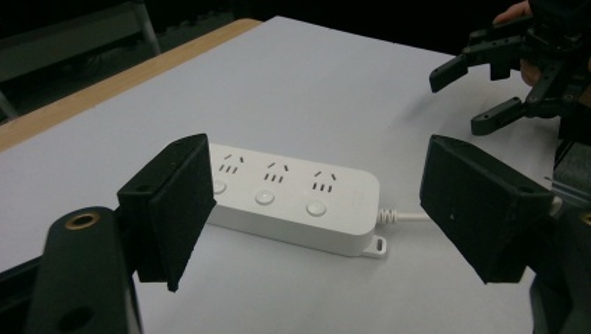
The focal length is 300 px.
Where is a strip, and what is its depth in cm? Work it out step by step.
Position in the image: (293, 198)
Edges: (290, 243), (305, 160)
Apparent size = √((305 - 290)² + (243 - 160)²) = 84 px
Physical size ≈ 7.3 cm
Depth = focal length · physical size / apparent size = 300 · 7.3 / 84 = 26.1 cm
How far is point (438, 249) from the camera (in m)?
0.241
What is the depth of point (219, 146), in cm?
28.9
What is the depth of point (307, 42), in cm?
53.3
